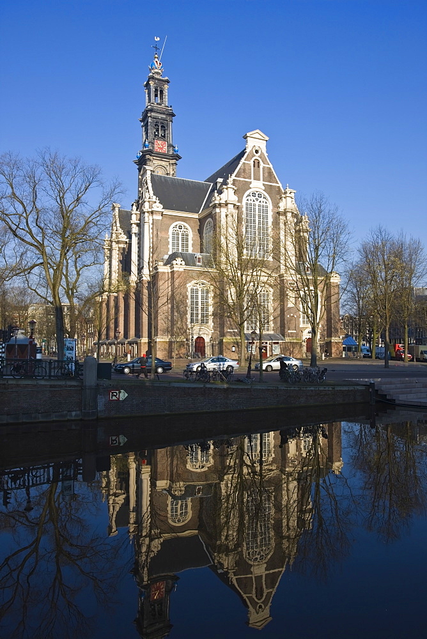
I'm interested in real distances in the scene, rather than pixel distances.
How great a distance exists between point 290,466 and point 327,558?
5849 mm

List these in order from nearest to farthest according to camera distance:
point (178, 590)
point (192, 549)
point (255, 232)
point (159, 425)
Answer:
1. point (178, 590)
2. point (192, 549)
3. point (159, 425)
4. point (255, 232)

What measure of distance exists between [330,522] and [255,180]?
54.8 m

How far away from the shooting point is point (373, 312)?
2255 inches

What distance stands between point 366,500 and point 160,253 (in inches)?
2051

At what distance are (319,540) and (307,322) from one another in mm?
52803

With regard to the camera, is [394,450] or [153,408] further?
[153,408]

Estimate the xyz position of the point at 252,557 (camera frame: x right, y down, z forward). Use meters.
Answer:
(0.66, 4.05, 8.01)

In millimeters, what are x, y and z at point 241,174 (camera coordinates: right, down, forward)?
(3505, -18251, 59406)

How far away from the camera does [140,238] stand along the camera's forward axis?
6294cm

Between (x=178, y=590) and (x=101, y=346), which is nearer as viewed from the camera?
(x=178, y=590)

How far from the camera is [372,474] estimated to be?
13.1 meters

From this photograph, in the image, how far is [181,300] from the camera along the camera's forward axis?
5534 centimetres

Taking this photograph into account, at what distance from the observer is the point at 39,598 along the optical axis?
687 cm

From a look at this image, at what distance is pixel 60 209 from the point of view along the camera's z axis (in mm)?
28562

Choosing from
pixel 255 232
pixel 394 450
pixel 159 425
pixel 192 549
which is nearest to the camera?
pixel 192 549

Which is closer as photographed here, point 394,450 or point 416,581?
point 416,581

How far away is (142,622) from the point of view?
20.4 ft

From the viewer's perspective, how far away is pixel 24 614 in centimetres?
643

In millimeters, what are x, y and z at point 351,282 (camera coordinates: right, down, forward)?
(17748, -4818, 60719)

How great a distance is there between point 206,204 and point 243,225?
46.8 ft

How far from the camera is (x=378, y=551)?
27.6 feet

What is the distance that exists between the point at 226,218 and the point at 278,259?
1816 centimetres
